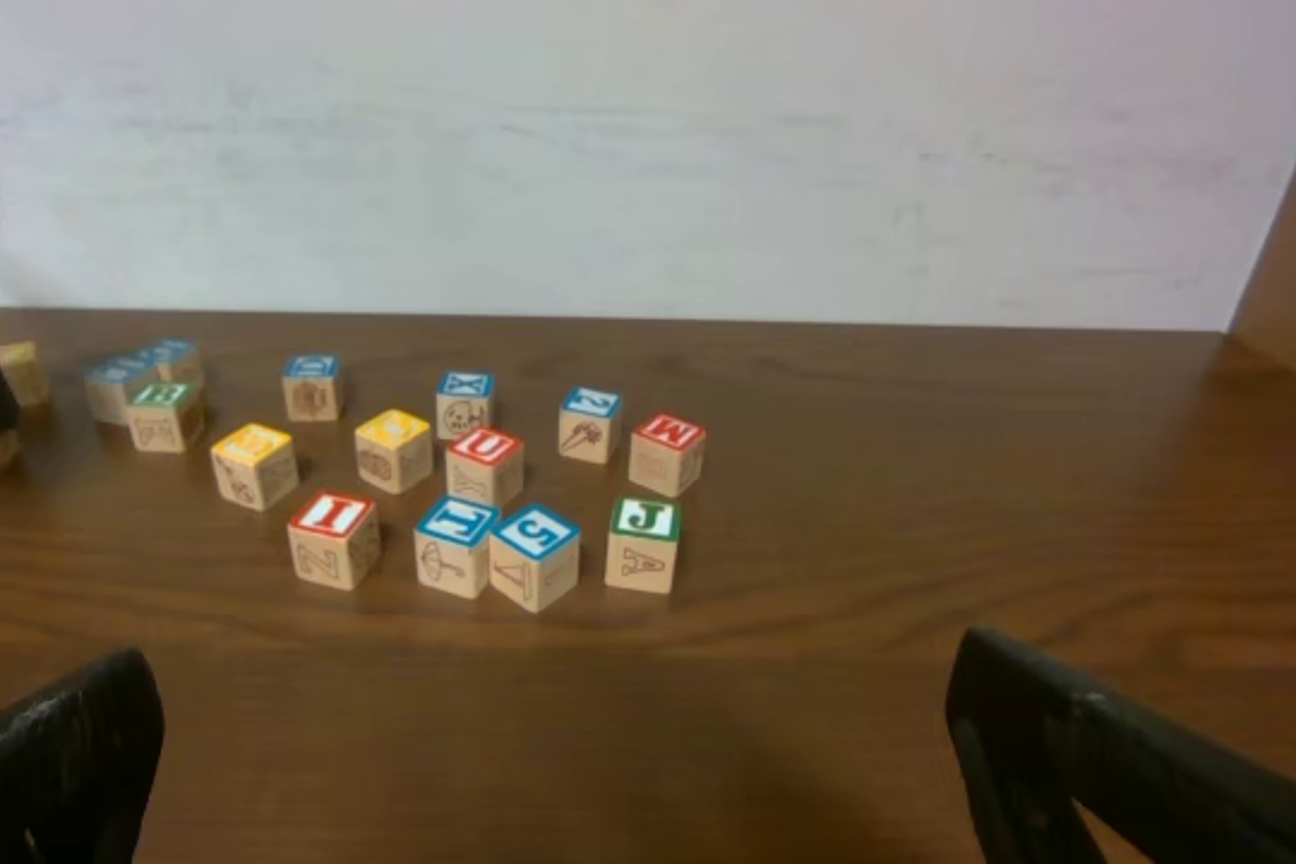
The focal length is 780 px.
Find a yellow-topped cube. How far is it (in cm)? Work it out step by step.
Pixel: (392, 440)
Opposite edges: (393, 411), (393, 493)
Apparent span = 493 - 411 = 82 px
Actual span ≈ 4.3 cm
Distance = focal length × actual span / apparent span = 780 × 4.3 / 82 = 40.9 cm
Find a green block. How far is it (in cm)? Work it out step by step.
Pixel: (644, 517)
Opposite edges: (612, 515), (681, 522)
Apparent span = √((681 - 612)² + (522 - 515)²) = 69 px
Actual span ≈ 3.1 cm
Distance = focal length × actual span / apparent span = 780 × 3.1 / 69 = 35.0 cm
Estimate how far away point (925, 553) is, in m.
0.376
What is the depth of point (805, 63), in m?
0.533
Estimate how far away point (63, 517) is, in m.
0.392
